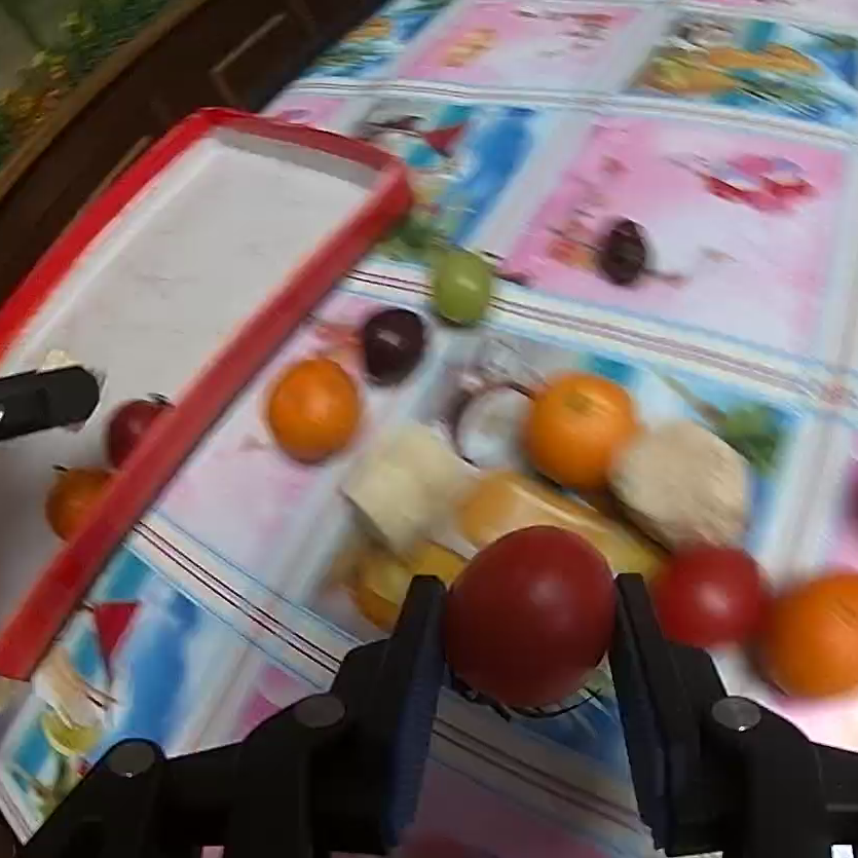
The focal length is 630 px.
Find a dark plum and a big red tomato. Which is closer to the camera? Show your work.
Dark plum: at (394, 344), depth ≈ 21.8 cm
Big red tomato: at (530, 629), depth ≈ 10.2 cm
Depths: 10.2 < 21.8
Closer: big red tomato
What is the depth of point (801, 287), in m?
0.213
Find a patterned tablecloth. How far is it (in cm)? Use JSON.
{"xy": [736, 192], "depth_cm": 24.3}
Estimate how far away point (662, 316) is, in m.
0.220
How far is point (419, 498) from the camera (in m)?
0.185
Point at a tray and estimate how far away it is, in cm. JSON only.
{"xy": [171, 254], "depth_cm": 30.6}
